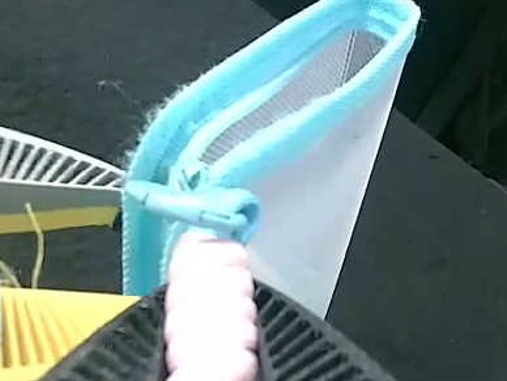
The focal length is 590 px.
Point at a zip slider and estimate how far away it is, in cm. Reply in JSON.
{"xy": [228, 211], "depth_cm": 13.2}
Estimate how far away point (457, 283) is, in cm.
38.5
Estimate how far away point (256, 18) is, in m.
0.508
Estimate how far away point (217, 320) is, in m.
0.115
